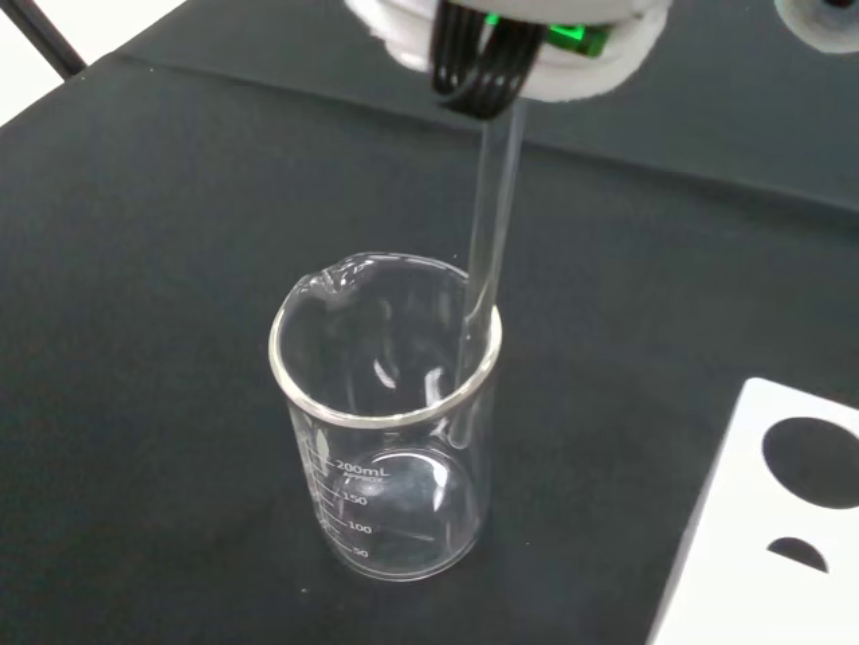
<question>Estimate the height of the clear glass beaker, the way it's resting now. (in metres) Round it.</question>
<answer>approx. 0.10 meters</answer>
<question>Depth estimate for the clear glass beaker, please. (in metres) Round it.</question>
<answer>approx. 0.23 meters</answer>
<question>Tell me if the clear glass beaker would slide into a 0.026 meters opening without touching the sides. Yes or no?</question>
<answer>no</answer>
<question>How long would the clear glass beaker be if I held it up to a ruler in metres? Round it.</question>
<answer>approx. 0.11 meters</answer>
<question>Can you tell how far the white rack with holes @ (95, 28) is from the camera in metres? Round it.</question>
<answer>approx. 0.58 meters</answer>
